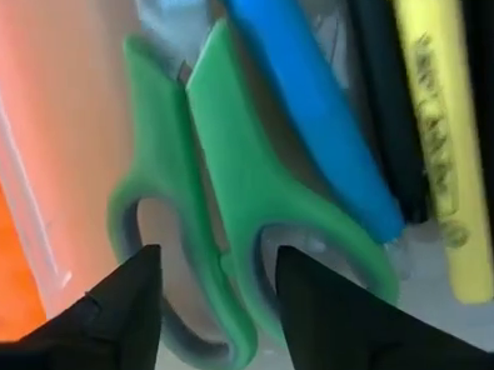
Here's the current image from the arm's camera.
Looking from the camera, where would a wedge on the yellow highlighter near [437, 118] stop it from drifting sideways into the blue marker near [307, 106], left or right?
left
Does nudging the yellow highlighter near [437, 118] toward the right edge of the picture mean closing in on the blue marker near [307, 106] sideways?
no
